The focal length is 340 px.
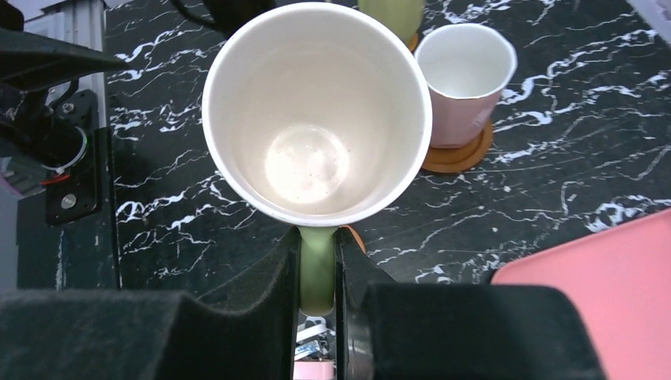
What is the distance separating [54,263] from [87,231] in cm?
5.0

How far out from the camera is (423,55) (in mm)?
307

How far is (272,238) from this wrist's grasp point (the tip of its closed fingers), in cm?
24.7

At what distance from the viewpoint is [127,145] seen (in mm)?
458

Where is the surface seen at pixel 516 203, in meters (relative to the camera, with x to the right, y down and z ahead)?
(0.192, 0.011, 0.364)

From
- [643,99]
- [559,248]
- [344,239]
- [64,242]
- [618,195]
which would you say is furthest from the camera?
[64,242]

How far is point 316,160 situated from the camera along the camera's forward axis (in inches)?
6.50

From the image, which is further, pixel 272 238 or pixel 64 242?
pixel 64 242

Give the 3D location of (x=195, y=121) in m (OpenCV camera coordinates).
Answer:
(-0.189, -0.096, 0.457)

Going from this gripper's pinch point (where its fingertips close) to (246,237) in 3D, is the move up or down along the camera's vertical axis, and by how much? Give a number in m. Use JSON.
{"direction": "down", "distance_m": 0.033}

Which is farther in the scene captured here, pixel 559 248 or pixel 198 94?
pixel 198 94

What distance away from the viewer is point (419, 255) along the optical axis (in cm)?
35.9

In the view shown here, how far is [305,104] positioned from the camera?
0.158 metres

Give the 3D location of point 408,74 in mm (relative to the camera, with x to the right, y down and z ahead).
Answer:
(27, -45, 128)

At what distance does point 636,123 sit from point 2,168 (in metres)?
0.802

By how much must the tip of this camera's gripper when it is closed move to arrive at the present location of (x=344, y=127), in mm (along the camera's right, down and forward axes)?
(12, -49, 14)

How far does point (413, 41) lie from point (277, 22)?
1.237ft

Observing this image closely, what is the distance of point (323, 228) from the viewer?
0.417 ft

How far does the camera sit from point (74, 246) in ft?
1.363

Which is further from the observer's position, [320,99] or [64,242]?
[64,242]

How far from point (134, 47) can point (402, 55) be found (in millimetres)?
544

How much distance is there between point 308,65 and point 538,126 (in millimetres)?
349

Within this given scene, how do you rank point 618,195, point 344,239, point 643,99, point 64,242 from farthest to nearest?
point 64,242
point 643,99
point 618,195
point 344,239

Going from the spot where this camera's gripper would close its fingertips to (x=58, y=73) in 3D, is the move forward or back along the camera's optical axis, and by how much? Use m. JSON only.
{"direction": "forward", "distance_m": 0.096}

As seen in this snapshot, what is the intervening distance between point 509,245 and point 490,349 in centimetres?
36.2

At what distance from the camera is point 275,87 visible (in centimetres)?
14.5

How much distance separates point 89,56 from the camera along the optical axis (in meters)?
0.239
